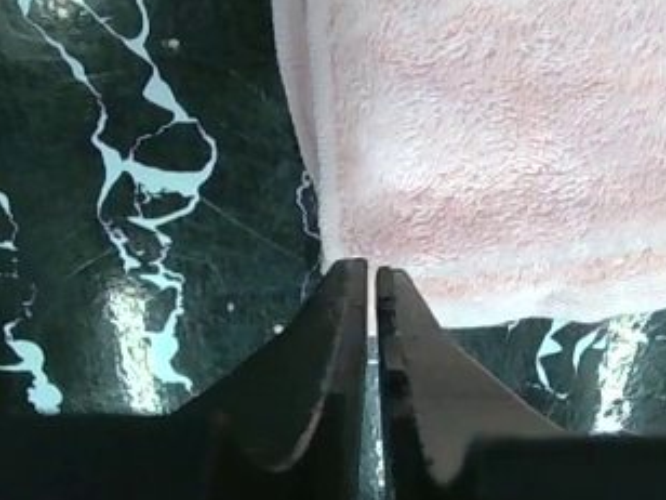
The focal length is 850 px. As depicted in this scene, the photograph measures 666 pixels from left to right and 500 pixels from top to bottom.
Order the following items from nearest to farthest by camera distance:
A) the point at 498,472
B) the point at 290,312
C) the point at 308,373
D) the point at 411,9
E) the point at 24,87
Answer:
the point at 498,472 → the point at 308,373 → the point at 411,9 → the point at 24,87 → the point at 290,312

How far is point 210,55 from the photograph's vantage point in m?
0.172

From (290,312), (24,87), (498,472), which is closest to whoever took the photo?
(498,472)

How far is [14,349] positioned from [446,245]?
0.370ft

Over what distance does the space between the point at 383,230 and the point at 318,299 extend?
62mm

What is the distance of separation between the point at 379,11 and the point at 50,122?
7.5 centimetres

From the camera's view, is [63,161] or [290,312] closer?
[63,161]

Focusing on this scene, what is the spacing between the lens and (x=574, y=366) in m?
0.242

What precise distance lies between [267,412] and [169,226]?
12.1cm

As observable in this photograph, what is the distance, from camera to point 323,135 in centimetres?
16.7

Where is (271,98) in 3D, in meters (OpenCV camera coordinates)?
(-0.013, -0.033, 0.180)

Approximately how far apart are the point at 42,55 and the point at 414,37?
0.246 feet

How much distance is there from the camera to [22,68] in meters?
0.171

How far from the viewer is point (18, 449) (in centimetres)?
3.5

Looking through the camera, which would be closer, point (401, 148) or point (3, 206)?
point (401, 148)

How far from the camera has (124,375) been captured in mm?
227

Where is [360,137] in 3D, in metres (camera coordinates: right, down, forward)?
(0.006, -0.023, 0.167)

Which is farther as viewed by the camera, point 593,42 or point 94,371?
point 94,371

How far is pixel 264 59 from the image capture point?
17.4 cm

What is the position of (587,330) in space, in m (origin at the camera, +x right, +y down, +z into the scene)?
(0.071, 0.022, 0.233)

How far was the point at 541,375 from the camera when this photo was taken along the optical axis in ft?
0.798

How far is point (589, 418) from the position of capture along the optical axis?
25.7 centimetres

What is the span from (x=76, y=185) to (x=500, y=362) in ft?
0.406
